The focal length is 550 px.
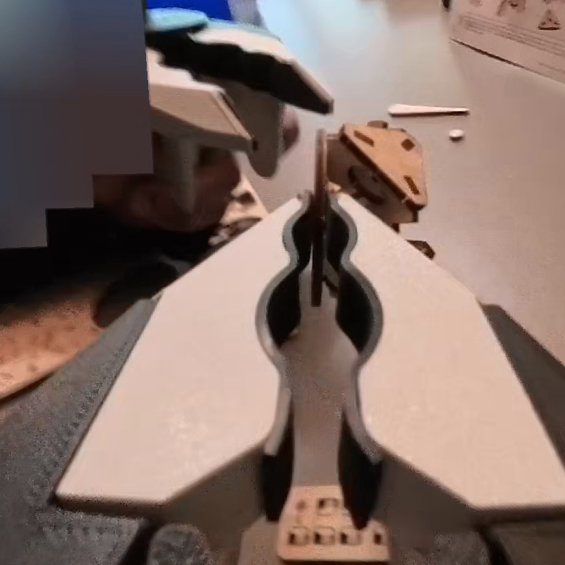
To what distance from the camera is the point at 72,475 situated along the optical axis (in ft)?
0.23

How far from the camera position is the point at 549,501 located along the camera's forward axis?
64 millimetres

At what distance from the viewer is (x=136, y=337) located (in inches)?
3.54

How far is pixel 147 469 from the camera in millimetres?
71

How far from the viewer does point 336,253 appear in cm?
12.6

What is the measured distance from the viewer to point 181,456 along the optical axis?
0.236 ft

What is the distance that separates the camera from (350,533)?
19.0 centimetres

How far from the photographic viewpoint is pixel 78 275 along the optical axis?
0.36 meters

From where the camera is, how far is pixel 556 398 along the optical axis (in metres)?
0.08
